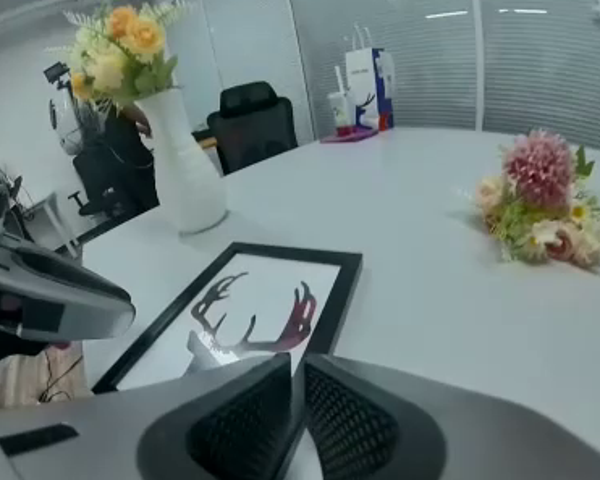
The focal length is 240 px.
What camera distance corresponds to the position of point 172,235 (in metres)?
0.36

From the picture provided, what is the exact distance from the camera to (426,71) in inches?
37.27

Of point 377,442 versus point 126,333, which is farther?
point 126,333

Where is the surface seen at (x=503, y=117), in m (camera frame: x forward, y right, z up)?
(0.800, 0.870, 0.525)

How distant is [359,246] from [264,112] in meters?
1.36

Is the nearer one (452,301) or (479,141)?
(452,301)

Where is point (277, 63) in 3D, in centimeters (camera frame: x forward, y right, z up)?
(157.1, -16.3, 130.3)

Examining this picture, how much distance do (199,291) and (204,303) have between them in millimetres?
19

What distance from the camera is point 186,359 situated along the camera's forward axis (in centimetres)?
15.2

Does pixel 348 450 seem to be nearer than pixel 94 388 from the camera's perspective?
Yes

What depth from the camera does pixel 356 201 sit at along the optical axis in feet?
1.13

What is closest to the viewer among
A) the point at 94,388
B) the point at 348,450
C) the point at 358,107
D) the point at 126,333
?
the point at 348,450

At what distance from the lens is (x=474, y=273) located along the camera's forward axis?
18.5 cm

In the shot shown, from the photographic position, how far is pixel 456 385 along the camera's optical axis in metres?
0.12

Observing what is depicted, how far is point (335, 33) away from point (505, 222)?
5.003 feet

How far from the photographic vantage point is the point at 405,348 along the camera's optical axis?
5.77 inches

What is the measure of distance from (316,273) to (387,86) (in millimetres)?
788

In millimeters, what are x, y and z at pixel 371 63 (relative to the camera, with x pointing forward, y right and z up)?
(645, 221, 545)

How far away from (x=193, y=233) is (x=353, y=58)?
29.35 inches

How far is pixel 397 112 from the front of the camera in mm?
1168

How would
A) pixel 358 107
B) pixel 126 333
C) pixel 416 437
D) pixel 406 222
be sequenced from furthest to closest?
1. pixel 358 107
2. pixel 406 222
3. pixel 126 333
4. pixel 416 437

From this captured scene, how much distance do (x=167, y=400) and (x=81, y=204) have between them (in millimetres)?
3568

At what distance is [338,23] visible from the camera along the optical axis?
43.48 inches
